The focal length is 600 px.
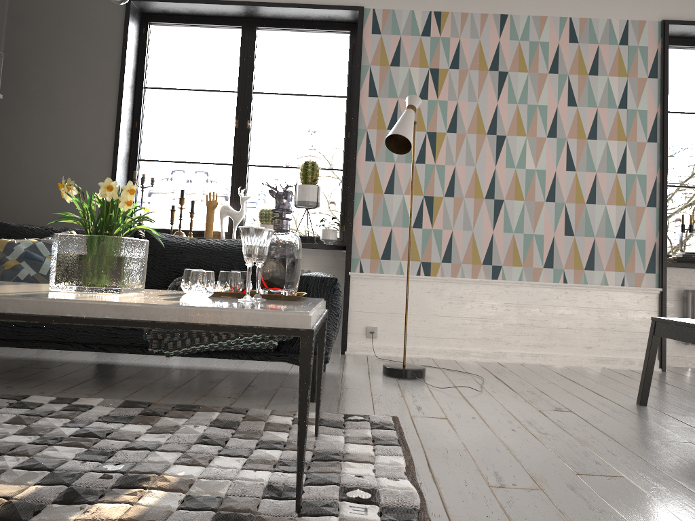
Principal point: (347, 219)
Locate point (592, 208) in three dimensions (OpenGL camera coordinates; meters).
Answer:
(1.82, 0.08, -4.47)

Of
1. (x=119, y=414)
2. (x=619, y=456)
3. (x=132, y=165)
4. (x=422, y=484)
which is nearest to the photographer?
(x=422, y=484)

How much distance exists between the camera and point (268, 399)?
2.80m

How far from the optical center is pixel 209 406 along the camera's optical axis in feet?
8.20

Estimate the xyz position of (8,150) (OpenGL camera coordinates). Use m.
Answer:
(-2.58, 0.52, -4.57)

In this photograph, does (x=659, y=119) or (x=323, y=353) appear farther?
(x=659, y=119)

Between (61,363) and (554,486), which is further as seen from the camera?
(61,363)

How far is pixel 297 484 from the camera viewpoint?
1.47 metres

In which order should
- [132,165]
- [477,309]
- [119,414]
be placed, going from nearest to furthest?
[119,414], [477,309], [132,165]

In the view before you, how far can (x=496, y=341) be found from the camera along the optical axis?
173 inches

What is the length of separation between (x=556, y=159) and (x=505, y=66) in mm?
801

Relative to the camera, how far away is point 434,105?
4.55 meters

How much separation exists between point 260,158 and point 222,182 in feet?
8.83

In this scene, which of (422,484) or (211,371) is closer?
(422,484)

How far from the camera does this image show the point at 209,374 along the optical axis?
3.33m

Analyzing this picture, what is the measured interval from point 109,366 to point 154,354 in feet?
2.66

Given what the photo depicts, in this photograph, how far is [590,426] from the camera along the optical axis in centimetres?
259

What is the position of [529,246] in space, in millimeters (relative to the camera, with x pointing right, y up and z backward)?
(1346, -201, -4453)

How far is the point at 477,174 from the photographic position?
4501 mm

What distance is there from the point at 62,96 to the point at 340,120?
3186cm

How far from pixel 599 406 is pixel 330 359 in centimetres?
173

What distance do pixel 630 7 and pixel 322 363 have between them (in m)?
3.94

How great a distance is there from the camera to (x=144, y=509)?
1438mm
